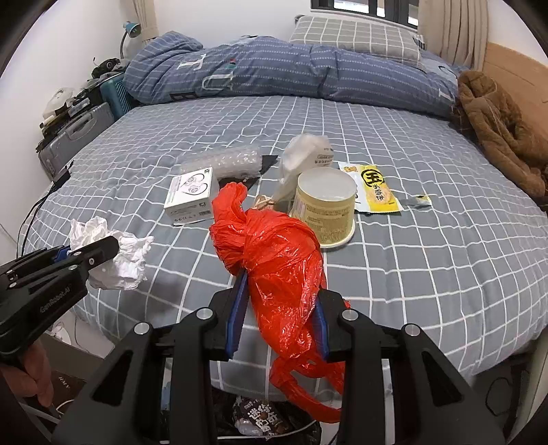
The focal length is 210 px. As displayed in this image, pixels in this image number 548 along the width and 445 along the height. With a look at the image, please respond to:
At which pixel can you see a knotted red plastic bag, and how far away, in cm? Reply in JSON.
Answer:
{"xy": [274, 254], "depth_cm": 10.4}

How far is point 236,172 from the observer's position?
0.32 meters

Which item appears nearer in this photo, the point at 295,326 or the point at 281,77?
the point at 295,326

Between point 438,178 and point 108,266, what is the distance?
0.53 meters

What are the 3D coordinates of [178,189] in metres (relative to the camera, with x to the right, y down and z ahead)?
(-0.147, -0.049, 0.280)

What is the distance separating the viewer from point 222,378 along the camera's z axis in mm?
168

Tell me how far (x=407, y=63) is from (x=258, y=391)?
108.2 centimetres

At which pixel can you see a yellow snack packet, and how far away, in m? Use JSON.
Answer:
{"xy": [375, 188], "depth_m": 0.307}

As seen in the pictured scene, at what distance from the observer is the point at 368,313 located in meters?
0.19

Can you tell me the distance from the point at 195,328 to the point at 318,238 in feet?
0.61

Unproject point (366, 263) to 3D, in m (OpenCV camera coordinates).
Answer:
(0.101, 0.047, 0.226)

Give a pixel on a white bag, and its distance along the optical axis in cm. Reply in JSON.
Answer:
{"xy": [301, 161], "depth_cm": 22.5}

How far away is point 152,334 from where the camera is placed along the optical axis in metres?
0.06

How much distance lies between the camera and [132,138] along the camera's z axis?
54.7 cm

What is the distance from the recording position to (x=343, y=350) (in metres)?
0.06

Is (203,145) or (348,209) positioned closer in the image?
(348,209)

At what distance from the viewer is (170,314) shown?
0.625ft

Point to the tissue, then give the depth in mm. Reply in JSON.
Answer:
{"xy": [124, 268], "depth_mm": 140}

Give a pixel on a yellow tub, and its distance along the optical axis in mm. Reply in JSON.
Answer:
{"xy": [323, 205], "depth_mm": 207}

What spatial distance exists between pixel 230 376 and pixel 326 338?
16.2 cm

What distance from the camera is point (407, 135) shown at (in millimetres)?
491

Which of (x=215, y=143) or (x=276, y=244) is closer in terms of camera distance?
(x=276, y=244)
